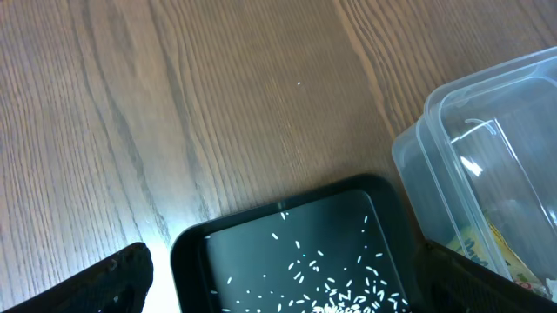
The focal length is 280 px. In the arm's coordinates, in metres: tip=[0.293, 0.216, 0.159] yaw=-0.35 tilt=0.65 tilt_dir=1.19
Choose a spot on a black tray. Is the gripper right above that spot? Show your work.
Black tray: at (229, 248)
Where the gripper would land: (274, 230)
Offset right in the picture ≈ -0.042 m
Offset up in the picture ≈ -0.016 m
Picture right, in the arm's axes = (cos(yaw), sin(yaw)) = (cos(-0.35), sin(-0.35)) = (0.939, -0.343)
Picture up, in the arm's axes = (-sin(yaw), cos(yaw)) = (0.343, 0.939)
Move = offset right · picture right + offset up · picture up = -0.042 · (0.939, -0.343) + (-0.016) · (0.343, 0.939) = (-0.045, -0.001) m
Goal = tip + move = (0.293, 0.216) + (-0.045, -0.001) = (0.248, 0.215) m
Length of the move = √((-0.045)² + (-0.001)²) = 0.045 m
Lined up (within 0.02 m)? 0.045 ≥ 0.02, so no
